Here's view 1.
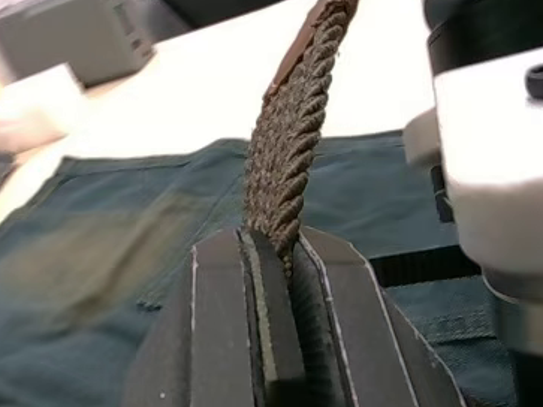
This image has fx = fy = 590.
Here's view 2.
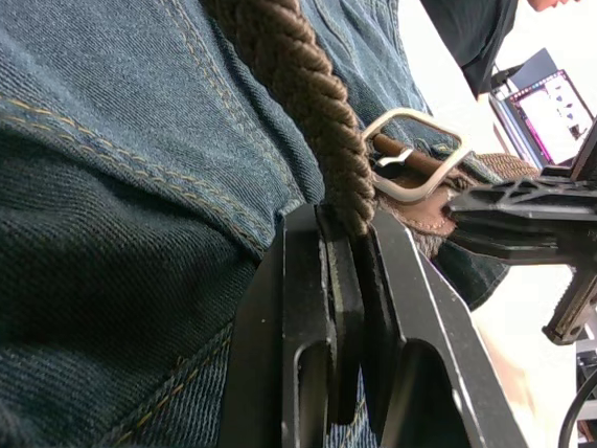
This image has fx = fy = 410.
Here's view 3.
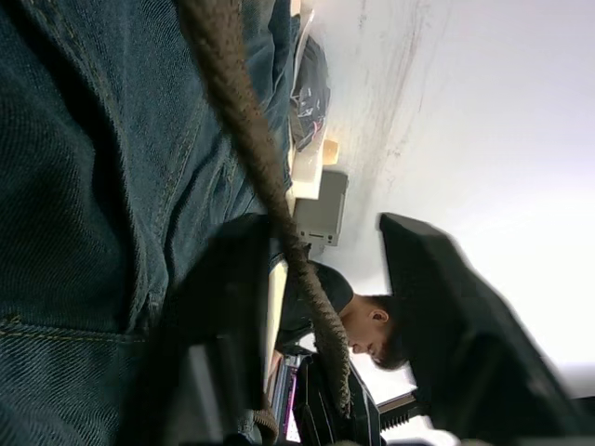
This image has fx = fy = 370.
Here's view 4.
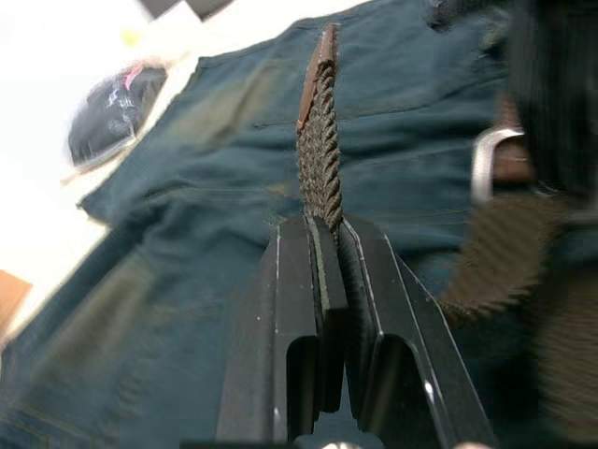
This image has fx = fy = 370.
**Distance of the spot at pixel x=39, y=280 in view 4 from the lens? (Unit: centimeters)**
42.9 cm

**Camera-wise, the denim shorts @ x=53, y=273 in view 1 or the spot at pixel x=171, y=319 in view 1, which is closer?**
The spot at pixel x=171, y=319 in view 1

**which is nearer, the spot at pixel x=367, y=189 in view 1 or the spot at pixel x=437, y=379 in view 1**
The spot at pixel x=437, y=379 in view 1

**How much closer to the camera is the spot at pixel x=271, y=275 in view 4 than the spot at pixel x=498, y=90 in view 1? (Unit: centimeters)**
2.7 cm

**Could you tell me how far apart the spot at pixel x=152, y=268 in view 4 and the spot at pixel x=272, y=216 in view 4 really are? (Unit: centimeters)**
10.4 cm

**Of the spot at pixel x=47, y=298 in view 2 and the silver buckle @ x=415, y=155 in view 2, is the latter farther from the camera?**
Yes

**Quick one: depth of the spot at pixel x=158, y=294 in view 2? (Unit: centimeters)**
8.9 cm

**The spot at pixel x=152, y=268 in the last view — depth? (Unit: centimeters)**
27.2 cm

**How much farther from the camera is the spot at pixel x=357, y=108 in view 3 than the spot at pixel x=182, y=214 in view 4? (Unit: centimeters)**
52.0 cm

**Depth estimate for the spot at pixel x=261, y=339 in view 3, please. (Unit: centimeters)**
7.3 cm

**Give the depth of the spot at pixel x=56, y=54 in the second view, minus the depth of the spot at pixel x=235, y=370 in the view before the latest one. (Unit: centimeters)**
3.7 cm

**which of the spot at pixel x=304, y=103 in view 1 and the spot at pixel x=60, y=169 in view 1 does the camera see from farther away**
The spot at pixel x=60, y=169 in view 1

